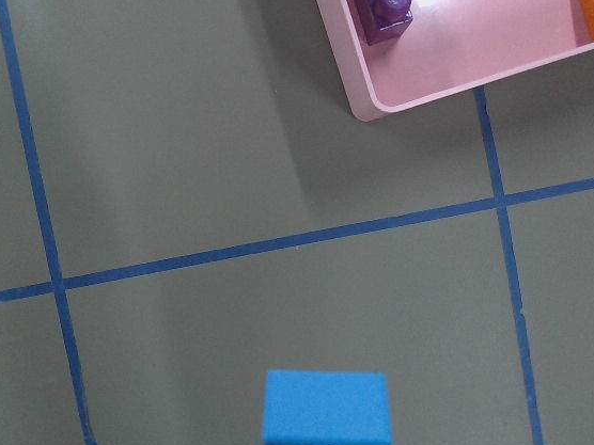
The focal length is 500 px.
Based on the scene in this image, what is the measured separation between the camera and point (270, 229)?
44.1 cm

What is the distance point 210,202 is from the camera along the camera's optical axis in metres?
0.436

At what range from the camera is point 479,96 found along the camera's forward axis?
1.482 feet

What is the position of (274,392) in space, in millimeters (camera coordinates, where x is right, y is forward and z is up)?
(-7, 145, -49)

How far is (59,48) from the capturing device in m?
0.422

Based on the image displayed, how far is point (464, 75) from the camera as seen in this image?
17.64 inches

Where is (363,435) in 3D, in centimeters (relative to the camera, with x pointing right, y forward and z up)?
(1.8, 13.5, -5.8)

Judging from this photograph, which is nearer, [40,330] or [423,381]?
[40,330]

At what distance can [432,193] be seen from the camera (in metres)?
0.451

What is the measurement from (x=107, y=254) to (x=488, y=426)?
0.380 m

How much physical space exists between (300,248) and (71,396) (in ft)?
0.790

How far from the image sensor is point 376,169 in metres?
0.447

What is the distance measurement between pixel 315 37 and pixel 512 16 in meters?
0.179

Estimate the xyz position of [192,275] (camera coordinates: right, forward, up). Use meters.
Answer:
(-0.092, 0.437, -0.047)

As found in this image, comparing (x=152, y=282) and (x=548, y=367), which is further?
(x=548, y=367)

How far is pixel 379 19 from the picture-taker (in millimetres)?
400

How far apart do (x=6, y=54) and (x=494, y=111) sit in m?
0.430

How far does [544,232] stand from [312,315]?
0.226 m

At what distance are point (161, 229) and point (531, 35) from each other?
37.4cm

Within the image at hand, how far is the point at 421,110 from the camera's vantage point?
17.63 inches
